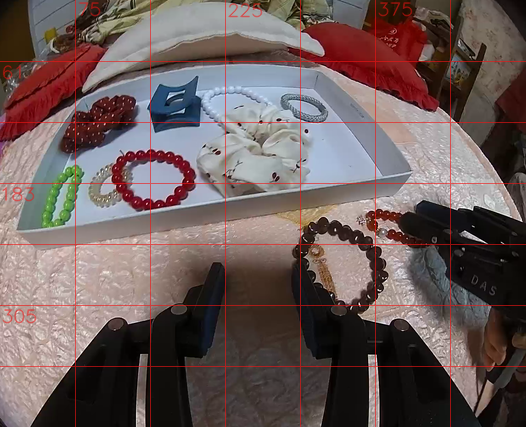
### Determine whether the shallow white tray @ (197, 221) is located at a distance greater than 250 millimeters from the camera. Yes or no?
No

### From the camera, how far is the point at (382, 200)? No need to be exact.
174 millimeters

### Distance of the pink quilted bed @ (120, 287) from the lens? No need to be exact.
109 millimeters

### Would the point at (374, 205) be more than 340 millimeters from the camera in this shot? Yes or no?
No

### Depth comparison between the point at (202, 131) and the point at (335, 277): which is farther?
The point at (202, 131)

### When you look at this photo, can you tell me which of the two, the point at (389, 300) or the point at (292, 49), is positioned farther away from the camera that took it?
The point at (292, 49)

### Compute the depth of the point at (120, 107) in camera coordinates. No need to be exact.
173 millimeters

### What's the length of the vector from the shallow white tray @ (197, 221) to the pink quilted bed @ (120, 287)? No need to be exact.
69 millimeters

